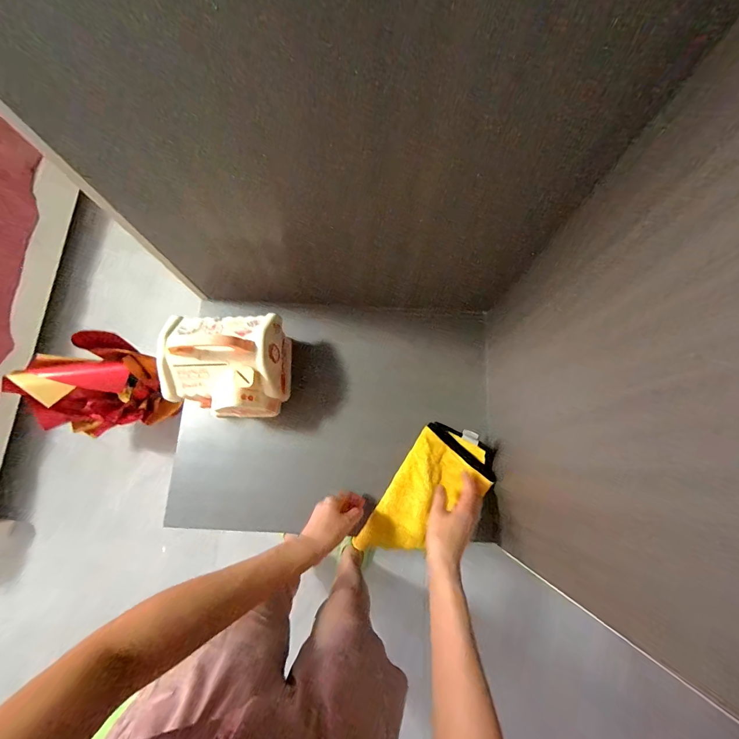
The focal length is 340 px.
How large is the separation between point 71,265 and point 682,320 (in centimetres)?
174.9

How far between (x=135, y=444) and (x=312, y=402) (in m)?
0.98

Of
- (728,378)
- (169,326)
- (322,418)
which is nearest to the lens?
(728,378)

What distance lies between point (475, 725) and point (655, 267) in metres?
0.47

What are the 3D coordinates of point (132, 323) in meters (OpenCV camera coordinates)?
(-1.010, -0.197, 1.464)

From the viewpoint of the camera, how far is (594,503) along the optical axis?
36.1 cm

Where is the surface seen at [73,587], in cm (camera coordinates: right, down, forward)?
(-109.4, 80.8, 127.1)

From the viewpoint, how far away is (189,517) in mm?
597

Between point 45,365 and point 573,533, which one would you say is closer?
point 573,533

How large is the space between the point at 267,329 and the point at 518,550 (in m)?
0.50

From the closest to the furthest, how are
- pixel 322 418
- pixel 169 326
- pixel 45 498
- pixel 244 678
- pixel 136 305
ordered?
pixel 244 678 < pixel 169 326 < pixel 322 418 < pixel 45 498 < pixel 136 305

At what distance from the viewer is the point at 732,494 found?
0.22m

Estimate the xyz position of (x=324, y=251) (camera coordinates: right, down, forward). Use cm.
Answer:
(-8.5, -22.5, 65.7)

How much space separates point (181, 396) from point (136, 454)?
3.236 feet

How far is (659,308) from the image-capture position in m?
0.29

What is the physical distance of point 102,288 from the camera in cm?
137.6

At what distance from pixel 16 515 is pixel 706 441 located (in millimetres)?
1754

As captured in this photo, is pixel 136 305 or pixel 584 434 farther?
pixel 136 305

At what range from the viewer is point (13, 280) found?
3.659 feet

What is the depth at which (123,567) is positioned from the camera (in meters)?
1.34

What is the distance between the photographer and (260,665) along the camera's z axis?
0.47 meters

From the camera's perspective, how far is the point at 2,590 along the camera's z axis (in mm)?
1191

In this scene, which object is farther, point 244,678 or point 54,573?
point 54,573
